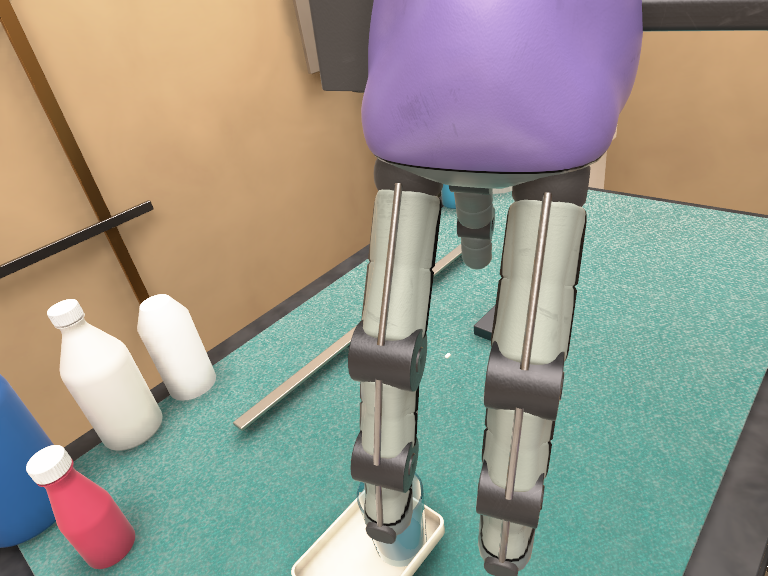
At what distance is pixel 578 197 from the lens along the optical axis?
12.5cm

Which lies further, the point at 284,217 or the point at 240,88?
the point at 284,217

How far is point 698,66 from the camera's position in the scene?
1947 mm

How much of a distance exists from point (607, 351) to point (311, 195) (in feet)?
5.449

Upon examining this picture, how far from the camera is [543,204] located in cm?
12.4

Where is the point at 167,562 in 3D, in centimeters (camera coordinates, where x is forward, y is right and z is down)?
(55.7, -22.8, 28.9)

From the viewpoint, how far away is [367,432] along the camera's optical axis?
0.150m

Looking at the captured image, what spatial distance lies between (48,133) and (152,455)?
115.9cm

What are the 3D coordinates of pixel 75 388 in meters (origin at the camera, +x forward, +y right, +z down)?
(0.635, -0.371, 0.121)

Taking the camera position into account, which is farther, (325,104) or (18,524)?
(325,104)

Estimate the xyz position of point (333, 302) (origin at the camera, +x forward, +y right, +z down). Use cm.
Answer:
(92.1, -8.8, 2.5)

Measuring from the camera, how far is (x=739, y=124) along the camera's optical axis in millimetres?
1953

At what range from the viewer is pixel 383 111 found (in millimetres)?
124

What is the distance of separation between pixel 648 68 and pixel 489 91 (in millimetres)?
2342

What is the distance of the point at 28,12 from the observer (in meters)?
1.333

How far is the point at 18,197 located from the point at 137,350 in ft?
2.004

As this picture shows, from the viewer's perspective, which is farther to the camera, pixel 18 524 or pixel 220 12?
pixel 220 12

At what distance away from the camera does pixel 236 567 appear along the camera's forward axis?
54.1 cm

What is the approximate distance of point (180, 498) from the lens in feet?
2.044

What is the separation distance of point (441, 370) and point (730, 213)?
2.147 feet

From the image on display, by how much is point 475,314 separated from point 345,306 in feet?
0.730

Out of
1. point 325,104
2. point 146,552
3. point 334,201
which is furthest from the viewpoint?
point 334,201

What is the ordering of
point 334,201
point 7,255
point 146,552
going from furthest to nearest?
point 334,201
point 7,255
point 146,552
